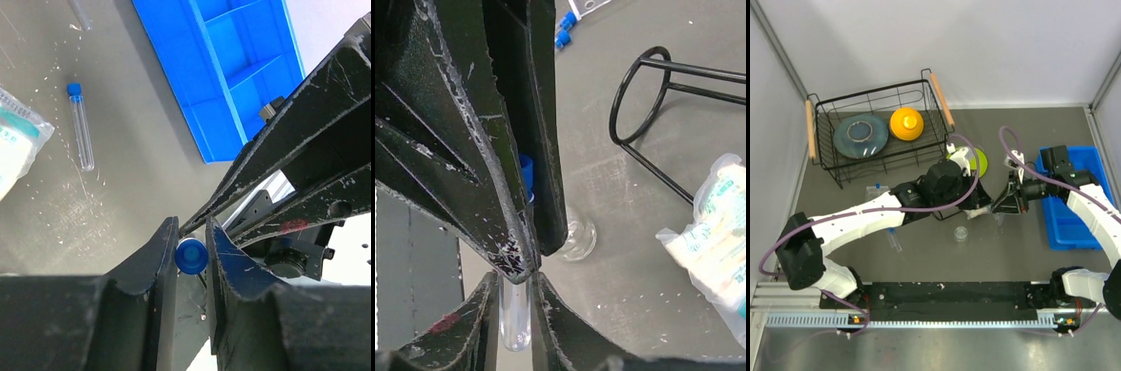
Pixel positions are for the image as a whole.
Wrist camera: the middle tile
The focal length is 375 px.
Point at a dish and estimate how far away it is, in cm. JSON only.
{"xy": [578, 239], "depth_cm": 33.5}
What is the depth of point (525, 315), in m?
0.149
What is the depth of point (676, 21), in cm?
36.0
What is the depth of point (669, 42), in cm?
35.7
